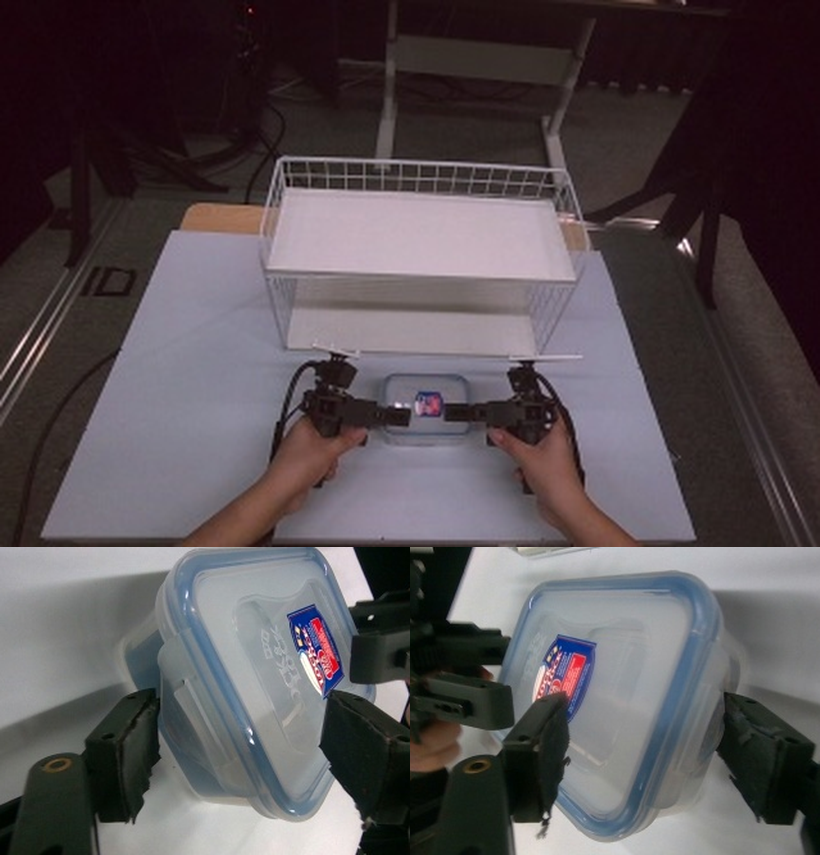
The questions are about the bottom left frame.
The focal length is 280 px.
Which sits closer to the camera, the surface at column 360, row 671 or the container @ column 245, row 676, in this frame?
container @ column 245, row 676

distance from camera to the surface at column 181, row 837? I need it in cm.
11.2

In terms of distance to the camera, which is greater: the surface at column 165, row 690 or the surface at column 93, row 718?
surface at column 93, row 718

I want to know how far the surface at column 247, row 713 is from the camera. I need it in cm.
8.0

Looking at this photo, what's the depth of the surface at column 249, row 710? I need it in cm.
8.1

